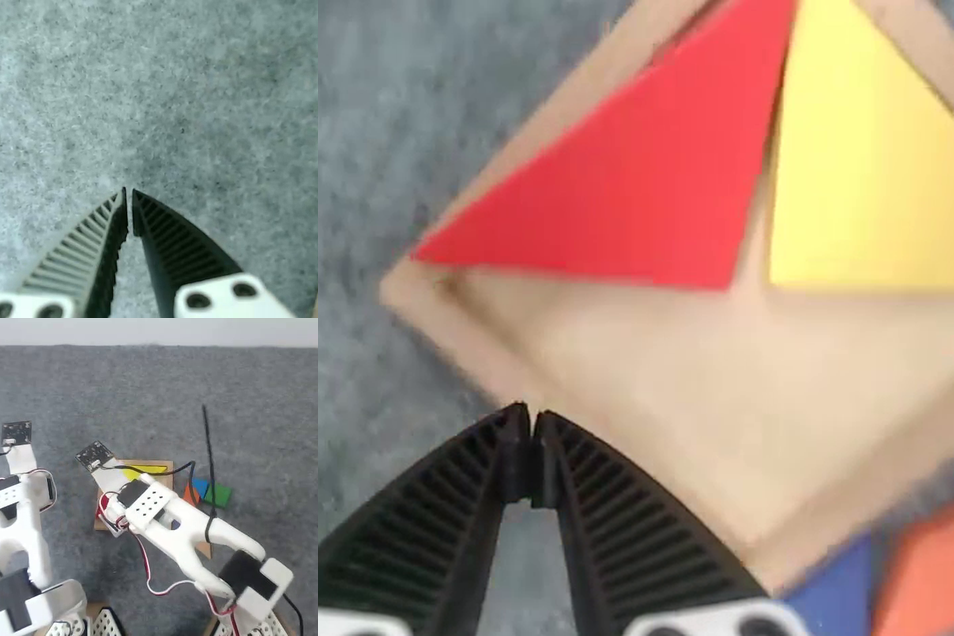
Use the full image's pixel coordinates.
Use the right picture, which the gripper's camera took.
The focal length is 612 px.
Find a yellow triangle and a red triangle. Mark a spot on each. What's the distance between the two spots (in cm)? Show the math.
Yellow triangle: at (879, 178), depth ≈ 12.7 cm
Red triangle: at (634, 191), depth ≈ 12.9 cm
Gap in the image plane ≈ 5.0 cm
Depth gap = 12.9 − 12.7 = 0.2 cm
Straight-line distance = √(gap in the image plane² + depth gap²) = √(5.0² + 0.2²) = 5.0 cm
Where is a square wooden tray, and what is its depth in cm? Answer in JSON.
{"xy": [593, 395], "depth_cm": 14.9}
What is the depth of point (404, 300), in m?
0.139
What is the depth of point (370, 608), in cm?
7.6
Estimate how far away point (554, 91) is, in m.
0.135
